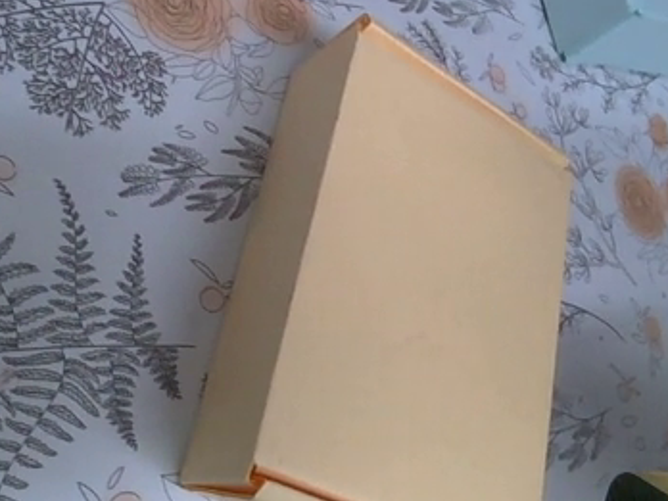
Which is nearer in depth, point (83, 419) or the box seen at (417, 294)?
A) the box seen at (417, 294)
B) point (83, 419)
B
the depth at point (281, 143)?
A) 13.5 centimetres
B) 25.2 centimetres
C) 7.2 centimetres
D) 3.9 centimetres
B
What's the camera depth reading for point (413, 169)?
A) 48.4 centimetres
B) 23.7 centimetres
B
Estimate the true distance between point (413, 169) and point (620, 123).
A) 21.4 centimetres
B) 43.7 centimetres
A
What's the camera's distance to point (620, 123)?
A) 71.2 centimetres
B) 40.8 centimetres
B
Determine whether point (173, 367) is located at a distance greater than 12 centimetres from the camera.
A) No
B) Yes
B
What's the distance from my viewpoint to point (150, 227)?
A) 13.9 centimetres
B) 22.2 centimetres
B
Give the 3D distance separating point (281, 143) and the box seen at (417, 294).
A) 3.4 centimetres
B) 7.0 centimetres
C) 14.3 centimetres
B
